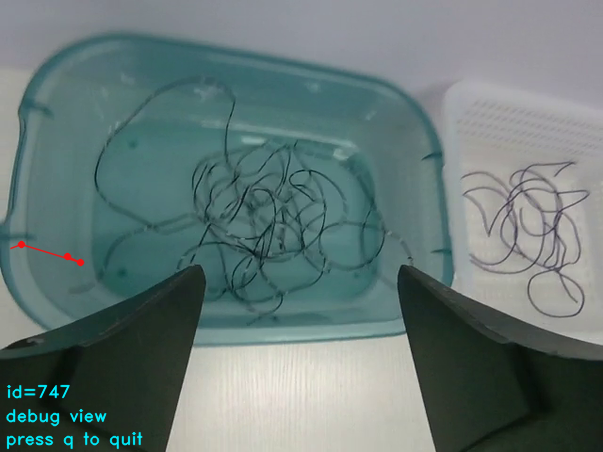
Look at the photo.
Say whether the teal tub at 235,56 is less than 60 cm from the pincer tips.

yes

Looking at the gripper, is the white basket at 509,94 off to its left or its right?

right

